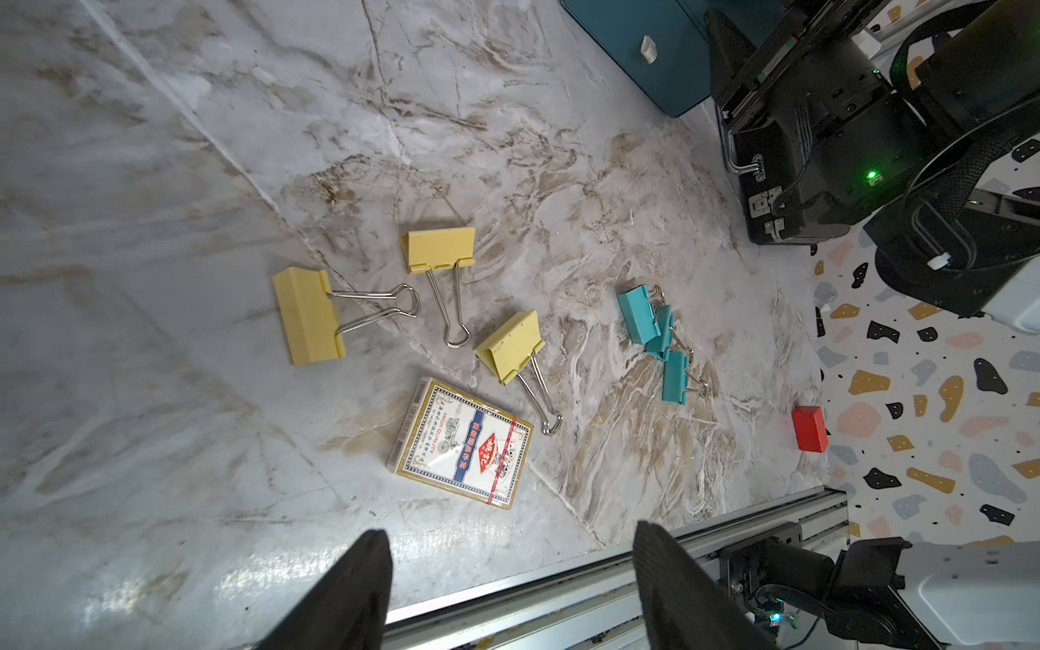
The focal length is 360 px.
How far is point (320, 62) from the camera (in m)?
0.23
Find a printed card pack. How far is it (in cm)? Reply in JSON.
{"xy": [462, 445], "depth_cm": 24.1}
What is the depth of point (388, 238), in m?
0.24
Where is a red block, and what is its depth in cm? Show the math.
Pixel: (810, 428)
Edge pixels: (806, 406), (815, 452)
Apparent size = √((815 − 806)² + (452 − 406)²) = 47 px
Real size ≈ 6.6 cm
Depth = focal length × real size / apparent size = 360 × 6.6 / 47 = 50.6 cm
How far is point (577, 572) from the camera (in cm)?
31.0
